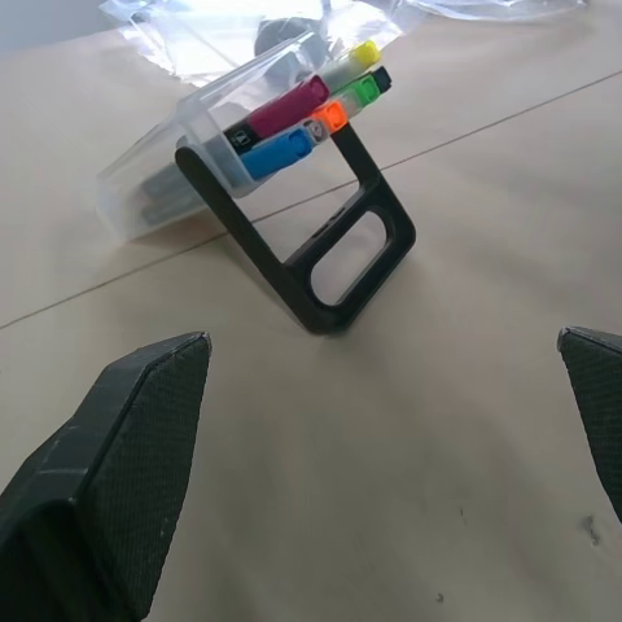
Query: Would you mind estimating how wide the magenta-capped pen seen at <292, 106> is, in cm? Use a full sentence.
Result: The real width of the magenta-capped pen seen at <292, 106> is roughly 1.1cm.
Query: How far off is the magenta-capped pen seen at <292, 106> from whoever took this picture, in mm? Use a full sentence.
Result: The camera is separated from the magenta-capped pen seen at <292, 106> by 176mm.
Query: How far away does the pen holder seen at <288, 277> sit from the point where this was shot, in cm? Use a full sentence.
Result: The pen holder seen at <288, 277> lies at roughly 19.8cm from the camera.
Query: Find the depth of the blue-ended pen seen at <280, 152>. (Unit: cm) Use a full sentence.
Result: The camera sees the blue-ended pen seen at <280, 152> at a depth of 17.7cm.
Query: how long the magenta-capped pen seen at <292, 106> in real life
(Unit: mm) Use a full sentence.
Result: The actual length of the magenta-capped pen seen at <292, 106> is close to 39mm.
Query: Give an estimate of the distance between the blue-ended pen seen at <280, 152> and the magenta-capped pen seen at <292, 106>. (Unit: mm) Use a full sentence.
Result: A straight line from the blue-ended pen seen at <280, 152> to the magenta-capped pen seen at <292, 106> would be 16mm long.
